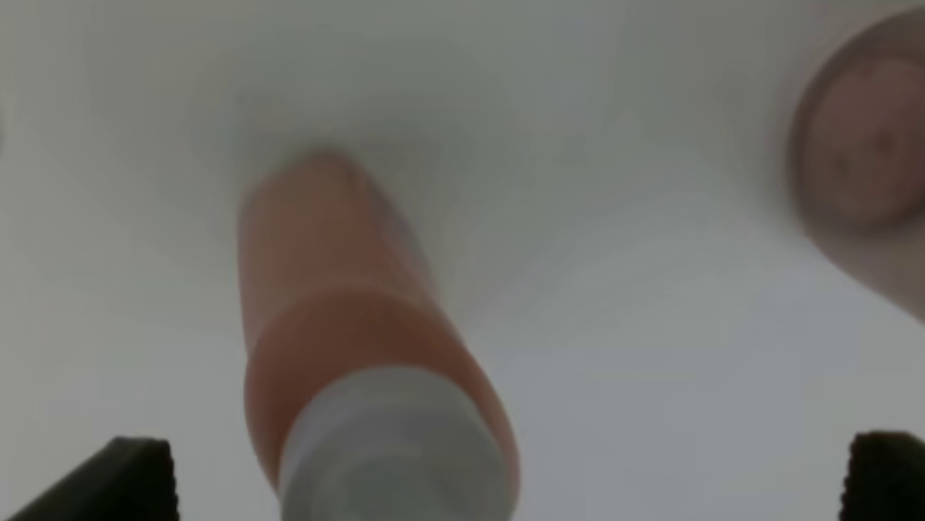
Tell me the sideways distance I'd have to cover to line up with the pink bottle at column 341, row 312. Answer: Left 2.3 cm.
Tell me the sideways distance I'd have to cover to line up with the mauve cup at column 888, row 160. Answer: Right 7.6 cm.
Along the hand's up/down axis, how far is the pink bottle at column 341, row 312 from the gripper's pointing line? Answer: Up 1.0 cm.
